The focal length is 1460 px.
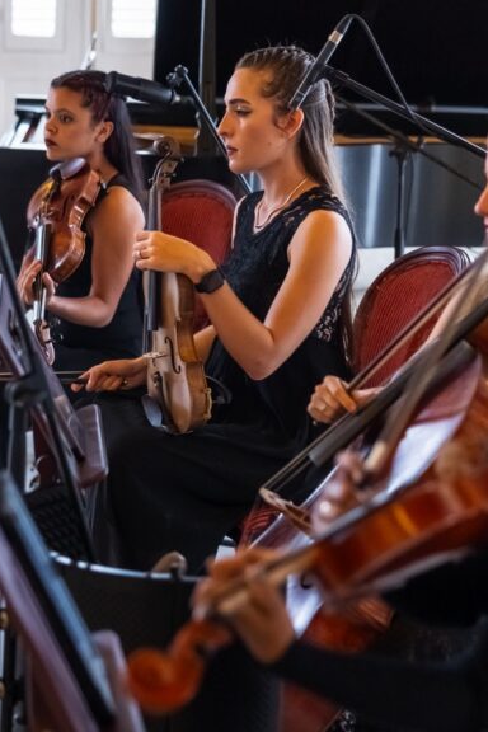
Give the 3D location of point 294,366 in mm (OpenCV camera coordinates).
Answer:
(90, 2, 2630)

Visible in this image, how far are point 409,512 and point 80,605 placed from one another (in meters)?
0.78

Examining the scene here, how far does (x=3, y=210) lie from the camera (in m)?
3.77

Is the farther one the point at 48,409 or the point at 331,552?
the point at 48,409

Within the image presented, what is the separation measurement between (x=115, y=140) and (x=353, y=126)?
1570 millimetres

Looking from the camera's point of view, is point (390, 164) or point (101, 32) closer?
point (390, 164)

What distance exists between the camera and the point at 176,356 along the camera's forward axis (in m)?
2.61

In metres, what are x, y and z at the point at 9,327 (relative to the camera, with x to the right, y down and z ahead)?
(-0.33, -0.05, 2.02)

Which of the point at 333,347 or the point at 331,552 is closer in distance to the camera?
the point at 331,552

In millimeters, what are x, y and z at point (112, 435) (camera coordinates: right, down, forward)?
(-243, 128, 2675)

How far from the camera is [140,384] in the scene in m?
2.98

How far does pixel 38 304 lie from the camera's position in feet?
9.60

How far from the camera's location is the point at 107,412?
284cm

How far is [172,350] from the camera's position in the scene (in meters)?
2.61

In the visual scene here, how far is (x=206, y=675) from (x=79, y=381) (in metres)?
1.28

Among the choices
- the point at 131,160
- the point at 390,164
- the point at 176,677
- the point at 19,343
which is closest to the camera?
the point at 176,677

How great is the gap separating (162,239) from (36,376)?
0.85 meters

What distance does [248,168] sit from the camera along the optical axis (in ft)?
8.77

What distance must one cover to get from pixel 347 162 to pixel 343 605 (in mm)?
3094

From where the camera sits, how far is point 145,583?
1.83 meters

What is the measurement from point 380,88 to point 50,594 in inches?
148

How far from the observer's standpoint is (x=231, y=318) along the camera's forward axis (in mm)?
2476

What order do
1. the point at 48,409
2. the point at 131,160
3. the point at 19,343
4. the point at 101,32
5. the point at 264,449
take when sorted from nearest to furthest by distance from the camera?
the point at 48,409 < the point at 19,343 < the point at 264,449 < the point at 131,160 < the point at 101,32
